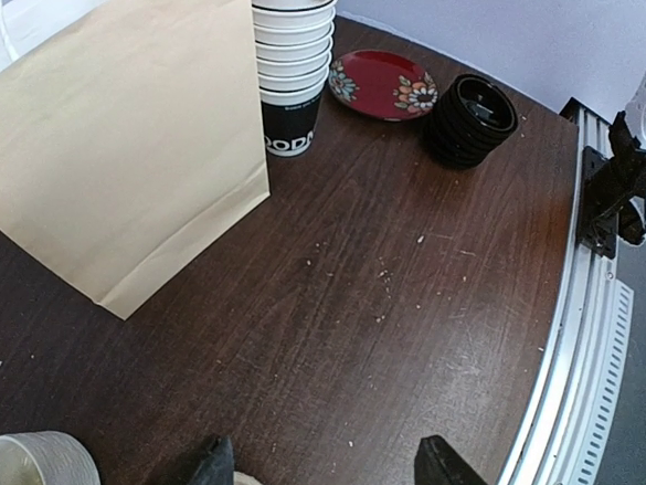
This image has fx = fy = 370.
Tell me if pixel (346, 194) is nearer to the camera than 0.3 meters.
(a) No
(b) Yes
(a)
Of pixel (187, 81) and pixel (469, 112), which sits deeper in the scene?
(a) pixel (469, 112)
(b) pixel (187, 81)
(a)
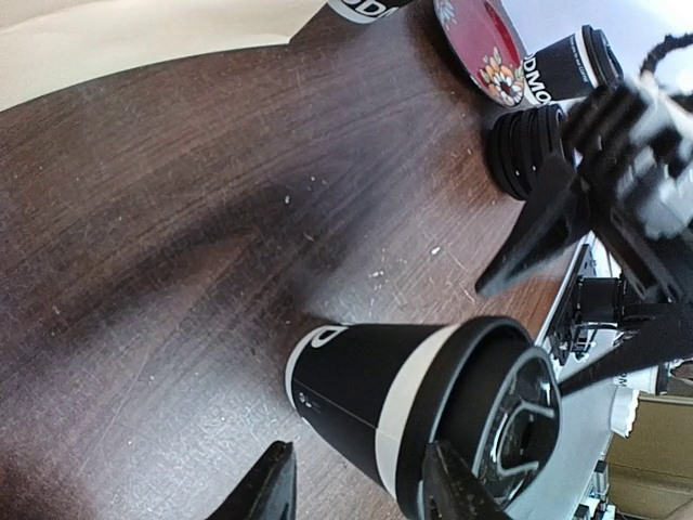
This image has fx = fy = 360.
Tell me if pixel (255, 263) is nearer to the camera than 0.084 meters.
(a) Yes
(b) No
(b)
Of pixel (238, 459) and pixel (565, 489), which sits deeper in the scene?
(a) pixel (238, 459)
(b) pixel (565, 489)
(b)
